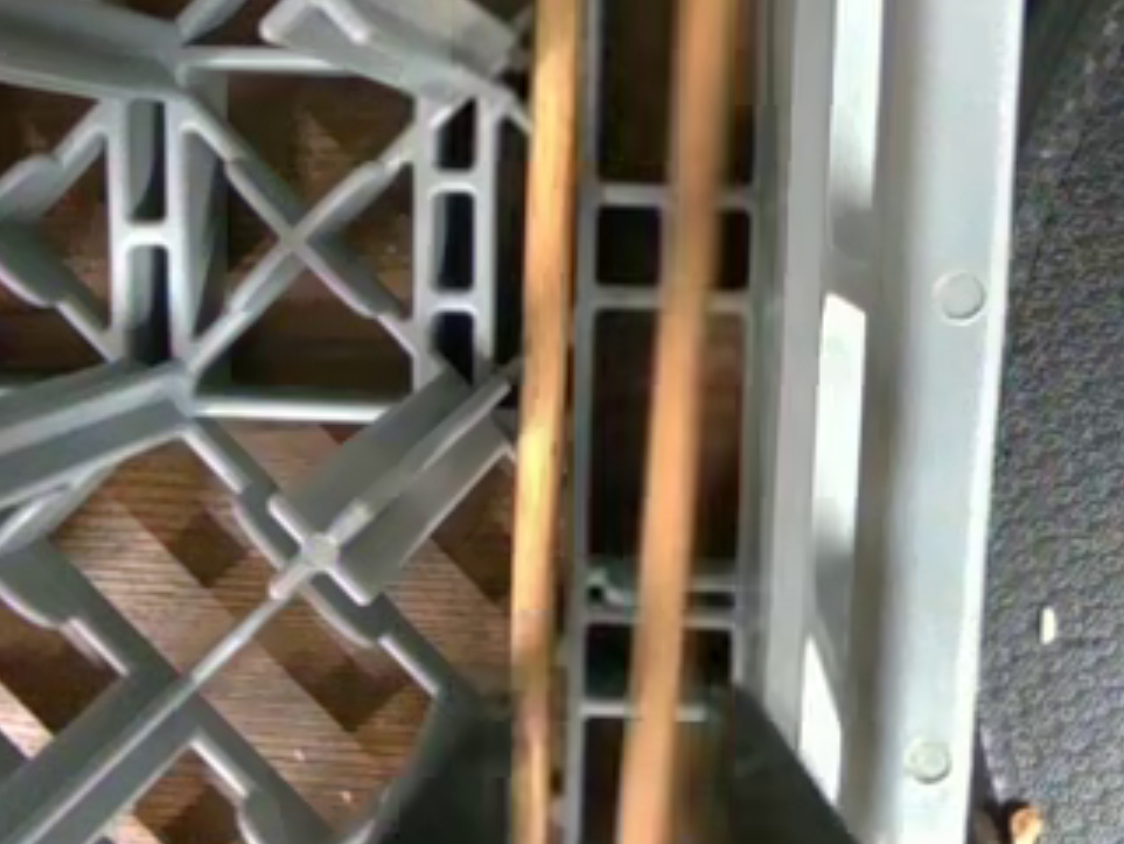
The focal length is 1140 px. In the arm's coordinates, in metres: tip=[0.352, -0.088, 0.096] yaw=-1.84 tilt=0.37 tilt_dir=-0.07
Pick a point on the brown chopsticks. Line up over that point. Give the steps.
Brown chopsticks: at (544, 239)
Going straight down, the gripper lands at: (661, 503)
Offset right in the picture ≈ -0.018 m
Offset up in the picture ≈ 0.042 m
Picture right, in the arm's axes = (cos(yaw), sin(yaw)) = (cos(-1.84), sin(-1.84)) = (-0.266, -0.964)
Picture up, in the arm's axes = (-sin(yaw), cos(yaw)) = (0.964, -0.266)
Move = offset right · picture right + offset up · picture up = -0.018 · (-0.266, -0.964) + 0.042 · (0.964, -0.266) = (0.045, 0.006) m
Goal = tip + move = (0.352, -0.088) + (0.045, 0.006) = (0.397, -0.082) m
Length of the move = √(0.045² + 0.006²) = 0.045 m
Lined up to begin with (within 0.02 m)? 0.045 ≥ 0.02, so no
